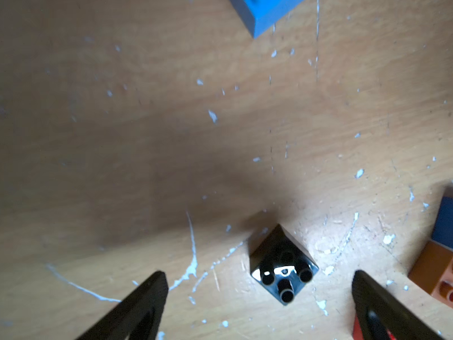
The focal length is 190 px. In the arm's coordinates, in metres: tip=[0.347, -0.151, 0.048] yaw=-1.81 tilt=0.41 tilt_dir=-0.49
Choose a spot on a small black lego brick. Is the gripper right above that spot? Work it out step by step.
Small black lego brick: at (283, 267)
Going straight down, the gripper lands at: (248, 243)
Offset right in the image ≈ 0.020 m
Offset up in the image ≈ -0.004 m
Image right, in the arm's axes = (cos(yaw), sin(yaw)) = (cos(-1.81), sin(-1.81)) = (-0.237, -0.972)
Image up, in the arm's axes = (-sin(yaw), cos(yaw)) = (0.972, -0.237)
Move = offset right · image right + offset up · image up = 0.020 · (-0.237, -0.972) + (-0.004) · (0.972, -0.237) = (-0.009, -0.018) m
New position = tip + move = (0.347, -0.151) + (-0.009, -0.018) = (0.338, -0.169) m
Distance to move = √((-0.009)² + (-0.018)²) = 0.02012 m
Lined up (within 0.02 m)? 0.02012 ≥ 0.02, so no
